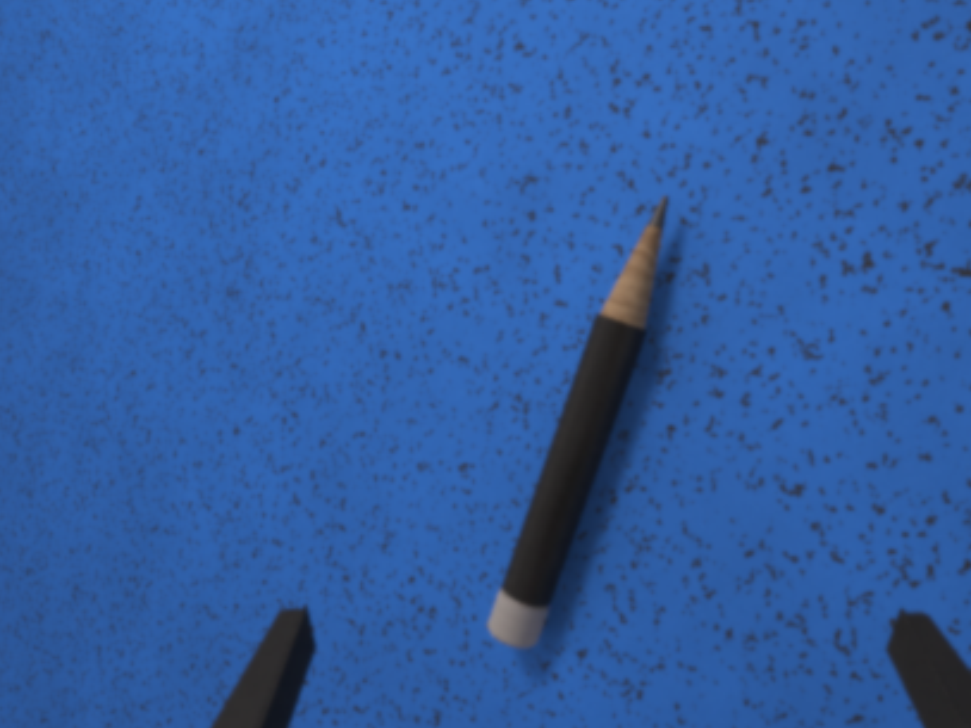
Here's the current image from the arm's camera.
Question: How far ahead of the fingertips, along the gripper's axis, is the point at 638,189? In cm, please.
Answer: 12.0 cm in the pointing direction.

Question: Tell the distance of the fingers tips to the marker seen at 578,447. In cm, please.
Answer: 7.3 cm.

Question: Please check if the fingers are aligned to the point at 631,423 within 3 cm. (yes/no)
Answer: yes

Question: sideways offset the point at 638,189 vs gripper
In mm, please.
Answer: Looks like 16 mm right.

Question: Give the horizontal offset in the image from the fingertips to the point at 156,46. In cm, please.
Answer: Best guess: 21.6 cm left.

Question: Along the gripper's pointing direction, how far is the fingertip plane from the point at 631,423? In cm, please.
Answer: 8.1 cm in the pointing direction.

